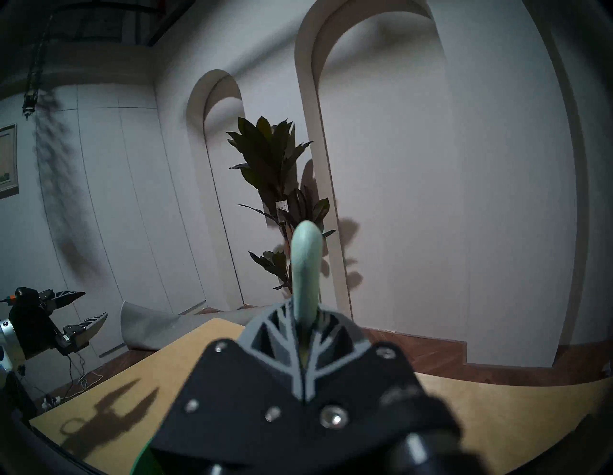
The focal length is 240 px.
**Question:** The spot at x=131, y=421 or the spot at x=205, y=258: which one is farther away from the camera? Reply in plain English.
**Answer:** The spot at x=205, y=258 is the farther one.

**Question:** Does the spot at x=282, y=315 lie beyond 4cm of the camera? Write 1 for yes and 0 for no.
**Answer:** 1

**Question:** Is the gap between the camera and the spot at x=89, y=121 smaller than 99cm? Write 1 for yes and 0 for no.
**Answer:** 0

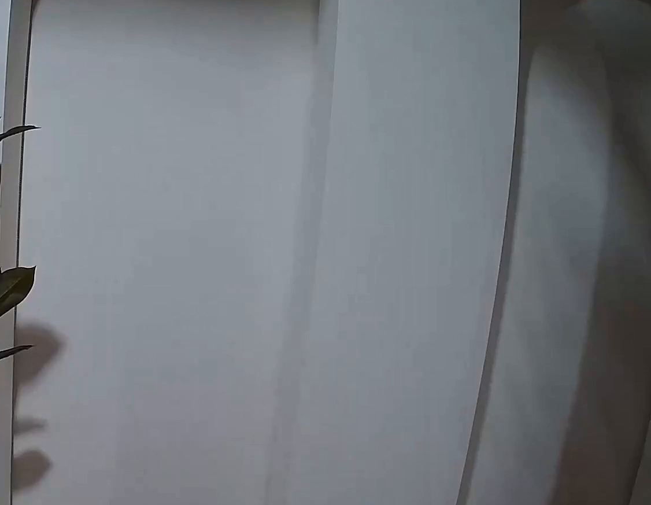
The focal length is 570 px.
**Question:** The spot at x=278, y=233 or the spot at x=572, y=72: which one is farther away from the camera? Reply in plain English.
**Answer:** The spot at x=572, y=72 is the farther one.

**Question:** Does the spot at x=335, y=258 lie beyond 74cm of the camera? Write 1 for yes and 0 for no.
**Answer:** 1

**Question:** Is the gap between the camera and the spot at x=365, y=310 smaller than 80cm? Write 1 for yes and 0 for no.
**Answer:** 0

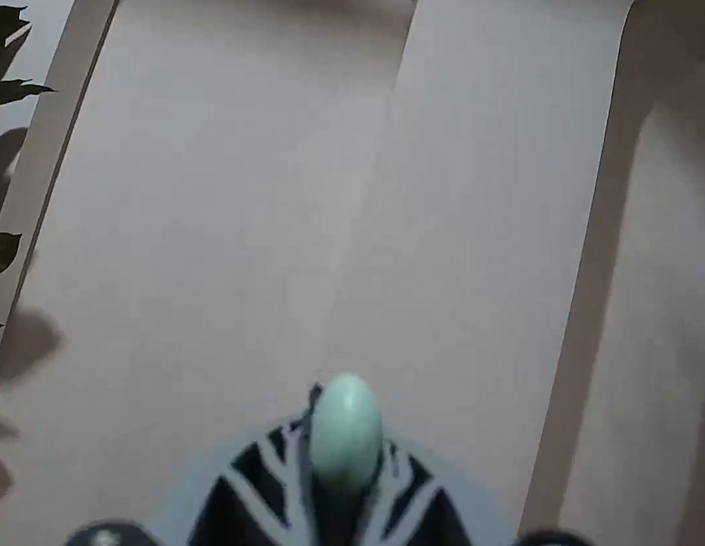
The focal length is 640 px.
**Question:** Does the spot at x=275, y=265 lie beyond 90cm of the camera? Write 1 for yes and 0 for no.
**Answer:** 1

**Question:** Is the gap between the camera and the spot at x=683, y=24 smaller than 360cm? Write 1 for yes and 0 for no.
**Answer:** 1

